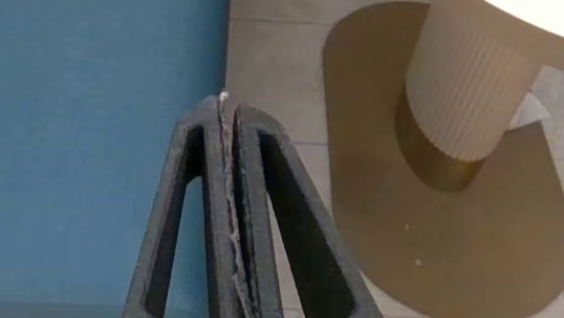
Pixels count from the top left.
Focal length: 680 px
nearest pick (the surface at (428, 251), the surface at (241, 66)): The surface at (428, 251).
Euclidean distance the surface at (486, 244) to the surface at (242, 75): 0.52 m.
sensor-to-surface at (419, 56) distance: 1.12 m.
